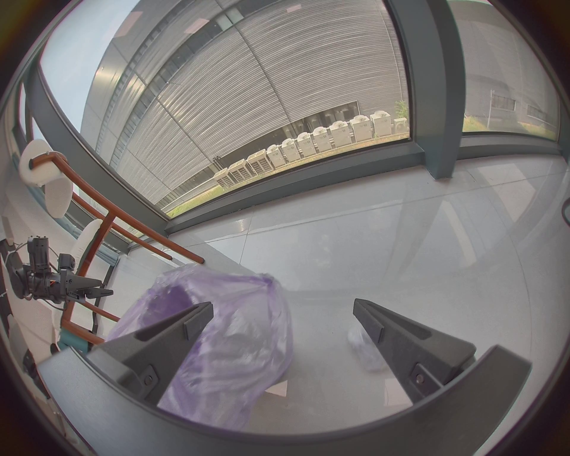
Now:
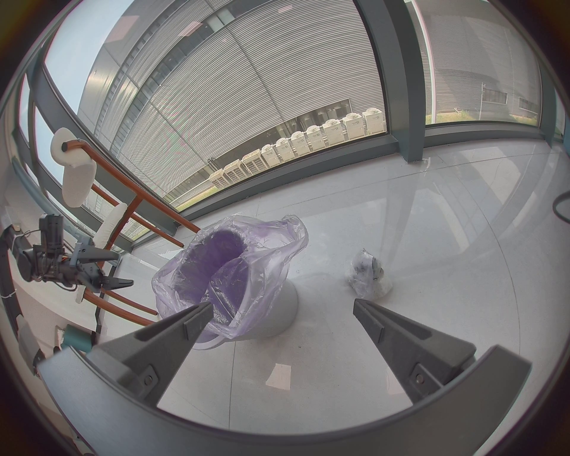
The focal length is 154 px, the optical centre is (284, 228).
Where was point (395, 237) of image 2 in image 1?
[418, 286]
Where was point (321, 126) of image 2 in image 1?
[328, 128]
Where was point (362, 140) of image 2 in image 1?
[378, 147]
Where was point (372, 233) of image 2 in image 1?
[389, 278]
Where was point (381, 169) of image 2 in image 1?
[403, 187]
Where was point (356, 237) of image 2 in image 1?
[368, 282]
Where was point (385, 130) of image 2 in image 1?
[407, 136]
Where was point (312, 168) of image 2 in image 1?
[315, 180]
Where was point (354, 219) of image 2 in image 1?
[367, 256]
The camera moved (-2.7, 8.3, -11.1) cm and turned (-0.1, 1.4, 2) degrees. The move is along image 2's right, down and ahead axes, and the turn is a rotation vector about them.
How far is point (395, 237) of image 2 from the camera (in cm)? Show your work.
In image 1: (418, 286)
Lens distortion: too large to triangulate
Depth: about 35.5 cm
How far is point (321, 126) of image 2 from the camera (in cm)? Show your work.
In image 1: (328, 128)
Lens distortion: too large to triangulate
Depth: about 54.7 cm
